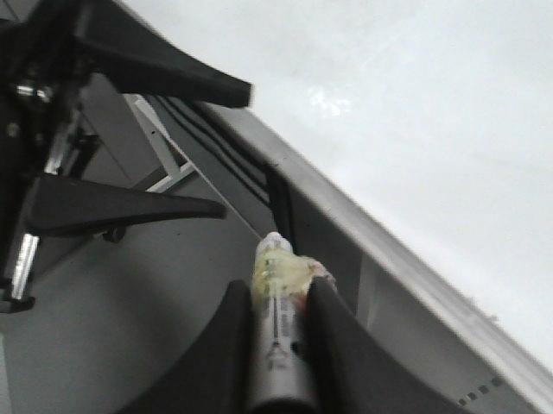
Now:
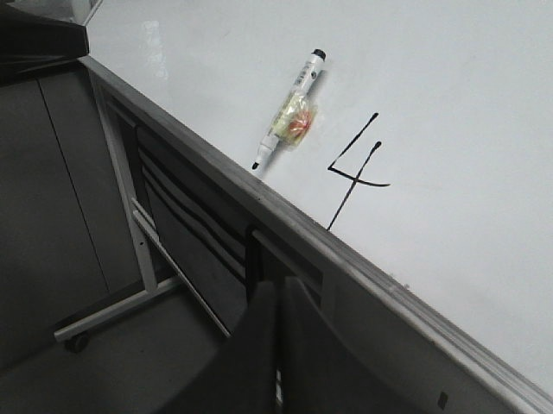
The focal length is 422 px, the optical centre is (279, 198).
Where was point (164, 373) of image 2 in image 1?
[203, 252]
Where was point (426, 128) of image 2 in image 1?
[533, 71]
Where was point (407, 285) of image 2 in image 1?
[495, 317]
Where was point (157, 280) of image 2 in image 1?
[178, 164]
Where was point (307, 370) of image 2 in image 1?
on the gripper
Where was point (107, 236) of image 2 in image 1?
[115, 131]
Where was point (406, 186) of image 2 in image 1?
[496, 168]
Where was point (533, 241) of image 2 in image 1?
out of view
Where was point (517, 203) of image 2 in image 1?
out of view
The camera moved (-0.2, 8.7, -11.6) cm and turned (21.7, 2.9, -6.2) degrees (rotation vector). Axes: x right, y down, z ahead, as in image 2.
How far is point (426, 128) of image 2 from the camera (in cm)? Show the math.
Same point in image 1: (533, 71)
Lens distortion: small
Corrected for the turn = (533, 71) rotated by (-21.7, -2.9, 6.2) degrees = (501, 261)
Parallax in y = 261 − 128 = 133 px
Pixels from centre = 261 − 198 = 63 px
Depth = (focal length × move down − pixels from centre × move ahead) / parallax = (422 × 8.7 − 63 × (-11.6)) / 133 = (3671.4 − (-730.8)) / 133 = 4402.2 / 133 = 33.1 cm
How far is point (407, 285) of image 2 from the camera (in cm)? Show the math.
Same point in image 1: (495, 317)
Lens distortion: small
Corrected for the turn = (495, 317) rotated by (-21.7, -2.9, 6.2) degrees = (486, 543)
Parallax in y = 543 − 285 = 258 px
Pixels from centre = 543 − 198 = 345 px
Depth = (focal length × move down − pixels from centre × move ahead) / parallax = (422 × 8.7 − 345 × (-11.6)) / 258 = (3671.4 − (-4002)) / 258 = 7673.4 / 258 = 29.7 cm
